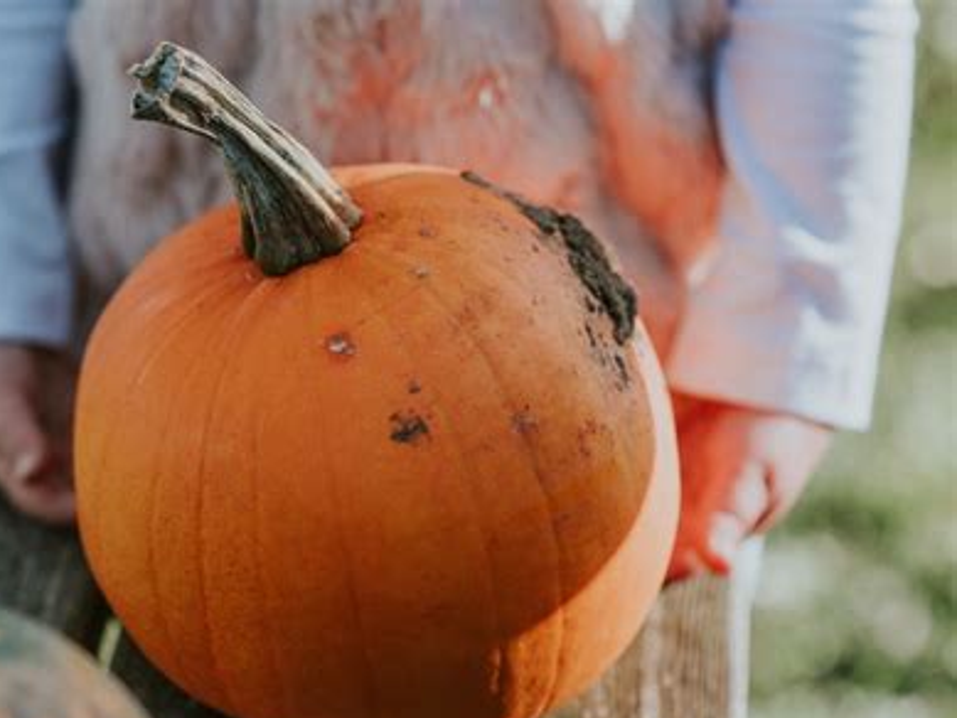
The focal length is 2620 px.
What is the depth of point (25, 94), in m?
1.108
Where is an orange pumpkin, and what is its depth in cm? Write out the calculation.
Location: (372, 448)
Edge pixels: (136, 70), (540, 714)
Size in pixels = √((540 − 136)² + (714 − 70)²) = 760 px
Real size ≈ 25.2 cm
Distance from the camera = focal length × real size / size in pixels = 2620 × 25.2 / 760 = 86.9 cm
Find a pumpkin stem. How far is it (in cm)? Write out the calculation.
Location: (252, 161)
Edge pixels: (153, 52), (333, 254)
Size in pixels = √((333 − 153)² + (254 − 52)²) = 271 px
Real size ≈ 8.9 cm
Distance from the camera = focal length × real size / size in pixels = 2620 × 8.9 / 271 = 86.0 cm
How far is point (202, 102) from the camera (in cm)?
83.8
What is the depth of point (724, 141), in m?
1.011
